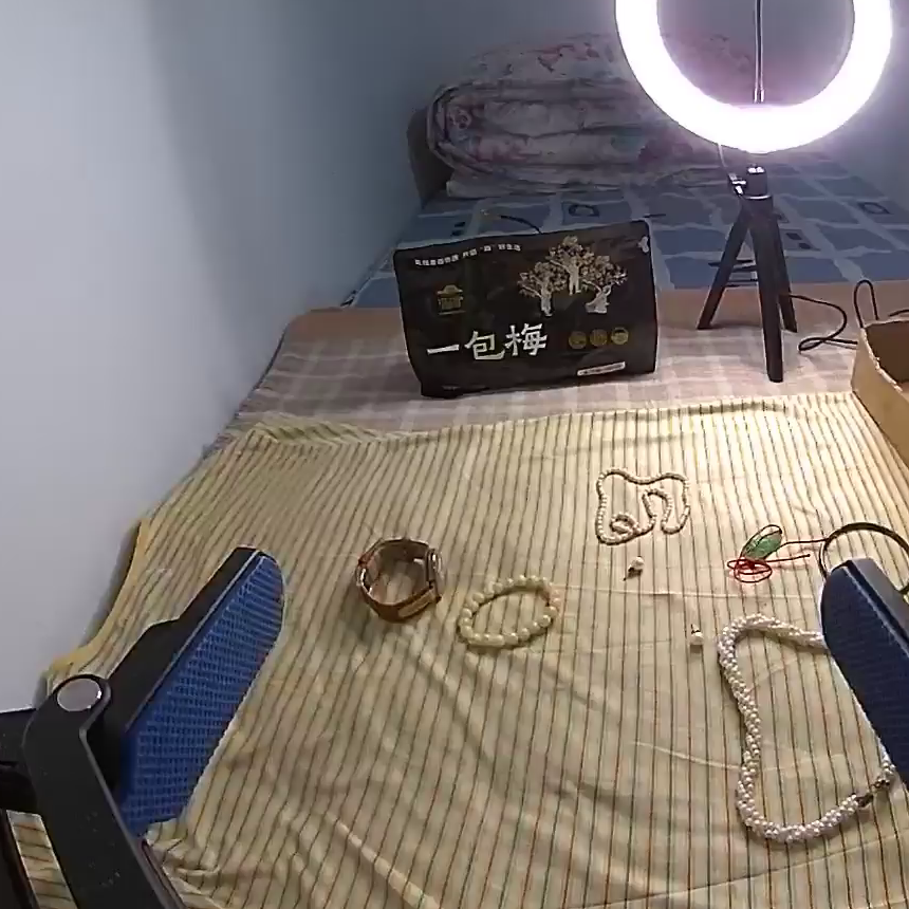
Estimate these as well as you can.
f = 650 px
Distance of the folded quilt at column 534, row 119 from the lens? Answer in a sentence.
The folded quilt at column 534, row 119 has a depth from the camera of 1283 millimeters.
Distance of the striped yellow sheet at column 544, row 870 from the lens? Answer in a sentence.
The striped yellow sheet at column 544, row 870 has a depth from the camera of 244 millimeters.
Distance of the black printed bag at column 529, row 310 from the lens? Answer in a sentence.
The black printed bag at column 529, row 310 has a depth from the camera of 607 millimeters.
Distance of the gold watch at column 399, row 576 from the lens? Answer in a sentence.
The gold watch at column 399, row 576 has a depth from the camera of 421 millimeters.
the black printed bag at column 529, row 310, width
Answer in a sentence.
The real-world width of the black printed bag at column 529, row 310 is close to 144 millimeters.
